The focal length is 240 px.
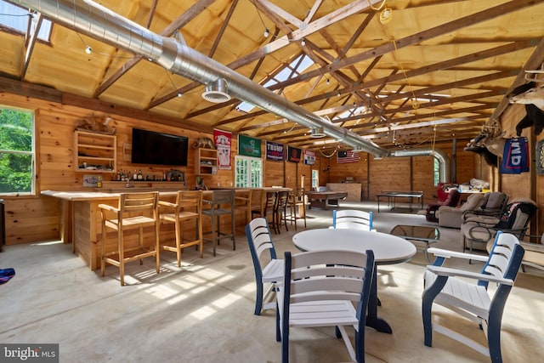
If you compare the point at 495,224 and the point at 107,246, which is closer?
the point at 107,246

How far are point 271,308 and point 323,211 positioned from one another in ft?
24.0

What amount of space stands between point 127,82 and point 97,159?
1.74 m

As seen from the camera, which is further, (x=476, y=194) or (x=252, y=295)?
(x=476, y=194)

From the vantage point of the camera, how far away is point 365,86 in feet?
15.4

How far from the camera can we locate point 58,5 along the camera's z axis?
205 centimetres

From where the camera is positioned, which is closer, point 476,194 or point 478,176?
point 476,194

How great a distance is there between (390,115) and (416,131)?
1.24 metres

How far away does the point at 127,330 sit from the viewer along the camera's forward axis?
1.85m

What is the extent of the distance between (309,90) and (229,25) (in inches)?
110

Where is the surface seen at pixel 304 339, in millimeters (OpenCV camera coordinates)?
(242, 1170, 1762)

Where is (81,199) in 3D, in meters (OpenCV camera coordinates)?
(-2.16, 0.20, 2.69)

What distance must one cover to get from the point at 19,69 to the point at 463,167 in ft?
48.2

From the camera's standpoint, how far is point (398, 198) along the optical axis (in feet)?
41.3

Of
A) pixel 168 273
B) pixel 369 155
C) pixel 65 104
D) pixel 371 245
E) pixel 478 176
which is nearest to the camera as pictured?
pixel 371 245

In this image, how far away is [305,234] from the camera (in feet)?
7.27

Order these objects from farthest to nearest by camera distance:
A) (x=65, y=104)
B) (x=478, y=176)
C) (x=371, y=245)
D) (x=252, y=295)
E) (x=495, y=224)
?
(x=478, y=176), (x=65, y=104), (x=495, y=224), (x=252, y=295), (x=371, y=245)

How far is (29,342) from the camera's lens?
1.71m

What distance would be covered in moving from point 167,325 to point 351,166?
13.0 metres

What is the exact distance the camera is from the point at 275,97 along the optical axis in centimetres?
446

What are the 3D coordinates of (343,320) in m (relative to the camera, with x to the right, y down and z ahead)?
(0.40, 0.78, 1.33)

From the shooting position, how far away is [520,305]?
227cm

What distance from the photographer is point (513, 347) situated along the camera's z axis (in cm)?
170
